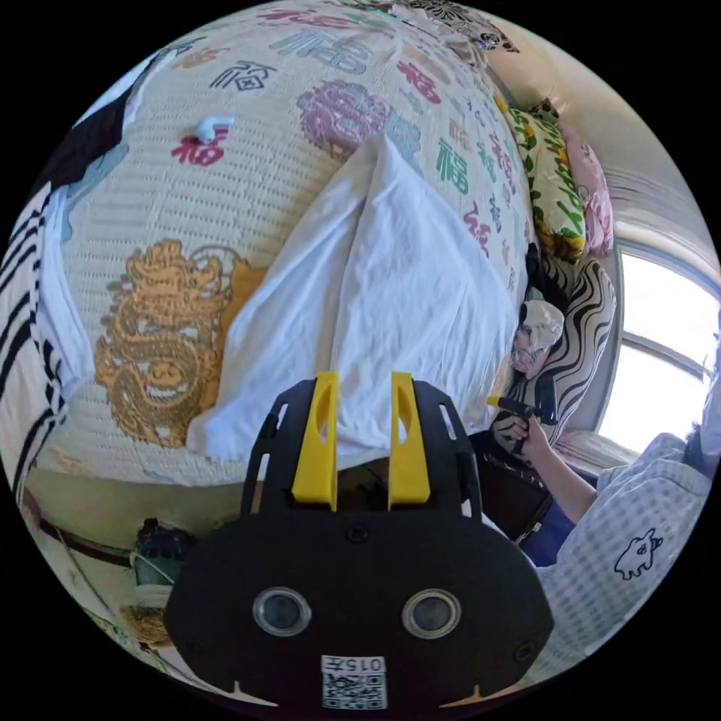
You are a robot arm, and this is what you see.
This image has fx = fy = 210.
What's the distance between the spot at pixel [285, 223] and the spot at pixel [470, 261] (centimeters)? Round it.
34 cm.
Please report the distance between the lens and the spot at pixel [389, 235]. Report lengths in centimeters. Round it.
22 cm.
The spot at pixel [419, 429] is how far from the camera (centimeters)? Round it.
8 cm.
